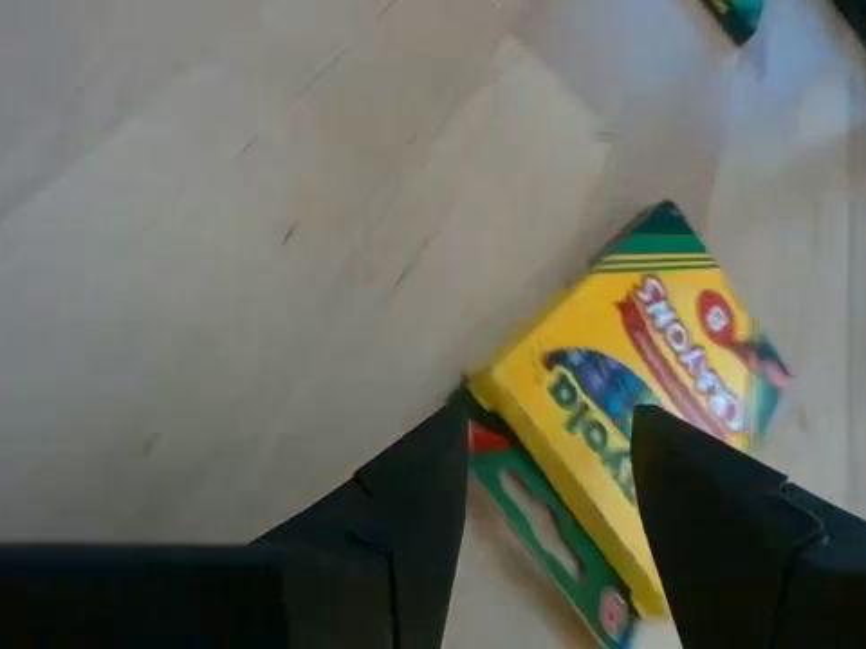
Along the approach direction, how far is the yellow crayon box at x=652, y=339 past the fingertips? Roughly 1.9 in
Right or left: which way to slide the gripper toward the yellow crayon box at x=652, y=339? Right
